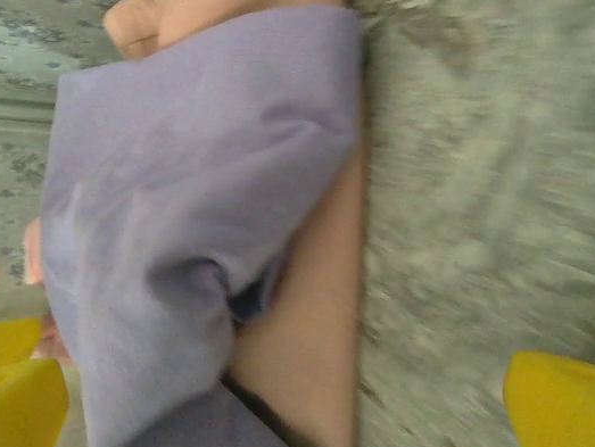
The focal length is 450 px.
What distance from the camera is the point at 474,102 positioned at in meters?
0.119

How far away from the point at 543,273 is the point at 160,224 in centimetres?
9.8

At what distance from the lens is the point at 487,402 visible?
118 mm

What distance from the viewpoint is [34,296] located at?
0.349 metres

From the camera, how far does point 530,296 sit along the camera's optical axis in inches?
4.23

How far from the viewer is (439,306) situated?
0.130m

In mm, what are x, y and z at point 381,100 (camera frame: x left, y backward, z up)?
(-28, -148, 41)

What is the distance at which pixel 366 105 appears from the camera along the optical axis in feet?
0.508

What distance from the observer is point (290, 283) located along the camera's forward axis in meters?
0.160

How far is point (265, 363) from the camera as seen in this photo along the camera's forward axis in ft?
0.546

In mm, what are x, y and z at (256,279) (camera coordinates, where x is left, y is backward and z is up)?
(14, -156, -19)

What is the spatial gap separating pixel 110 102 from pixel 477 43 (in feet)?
0.603

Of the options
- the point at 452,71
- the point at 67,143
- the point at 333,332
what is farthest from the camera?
the point at 67,143

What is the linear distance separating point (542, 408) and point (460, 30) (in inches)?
3.76

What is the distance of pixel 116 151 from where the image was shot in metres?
0.213

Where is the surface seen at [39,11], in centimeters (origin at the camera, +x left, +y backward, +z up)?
(20.5, -33.7, 16.8)

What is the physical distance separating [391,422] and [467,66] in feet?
0.367

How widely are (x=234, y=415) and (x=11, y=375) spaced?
0.289 feet

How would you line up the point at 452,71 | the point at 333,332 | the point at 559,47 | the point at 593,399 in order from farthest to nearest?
1. the point at 333,332
2. the point at 452,71
3. the point at 559,47
4. the point at 593,399

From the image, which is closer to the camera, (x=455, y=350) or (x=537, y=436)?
(x=537, y=436)

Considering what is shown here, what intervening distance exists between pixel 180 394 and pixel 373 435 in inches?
2.80

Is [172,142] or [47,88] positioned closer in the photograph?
[172,142]
